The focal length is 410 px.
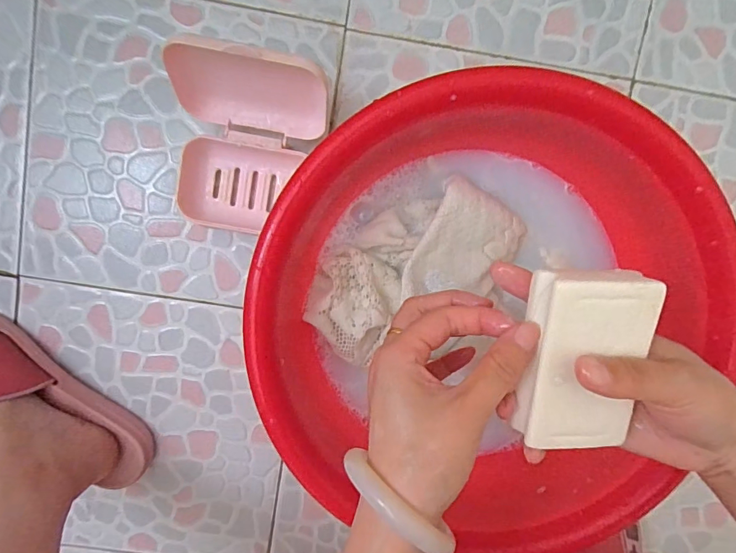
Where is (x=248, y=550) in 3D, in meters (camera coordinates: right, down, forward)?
(-0.135, 0.309, 0.468)

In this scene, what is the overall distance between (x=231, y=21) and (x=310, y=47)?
0.078 metres

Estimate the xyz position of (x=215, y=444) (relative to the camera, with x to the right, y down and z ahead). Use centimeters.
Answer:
(-16.7, 18.4, 45.5)

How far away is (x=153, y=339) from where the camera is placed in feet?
1.440

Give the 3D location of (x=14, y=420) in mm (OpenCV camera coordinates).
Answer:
(-311, 126, 365)

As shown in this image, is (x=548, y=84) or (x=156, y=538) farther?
(x=156, y=538)

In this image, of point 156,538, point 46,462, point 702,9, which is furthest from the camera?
point 156,538

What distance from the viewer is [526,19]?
40.9cm

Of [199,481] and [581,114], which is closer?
[581,114]

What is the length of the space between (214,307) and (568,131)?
14.50 inches

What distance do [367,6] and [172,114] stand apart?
0.220 metres

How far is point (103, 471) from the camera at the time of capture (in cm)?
40.3

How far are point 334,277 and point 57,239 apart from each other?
0.978 ft

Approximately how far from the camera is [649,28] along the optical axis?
0.412 m

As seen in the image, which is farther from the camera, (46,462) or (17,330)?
(17,330)

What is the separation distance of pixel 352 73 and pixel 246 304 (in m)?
0.260

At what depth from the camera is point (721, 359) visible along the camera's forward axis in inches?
12.45

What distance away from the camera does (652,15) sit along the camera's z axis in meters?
0.410

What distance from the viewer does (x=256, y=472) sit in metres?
0.457

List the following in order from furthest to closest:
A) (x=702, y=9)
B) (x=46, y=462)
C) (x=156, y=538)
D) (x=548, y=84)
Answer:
(x=156, y=538) → (x=702, y=9) → (x=46, y=462) → (x=548, y=84)

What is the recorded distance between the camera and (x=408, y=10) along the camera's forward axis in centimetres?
40.5

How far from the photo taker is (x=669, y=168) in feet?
0.981

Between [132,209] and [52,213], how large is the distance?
80 mm
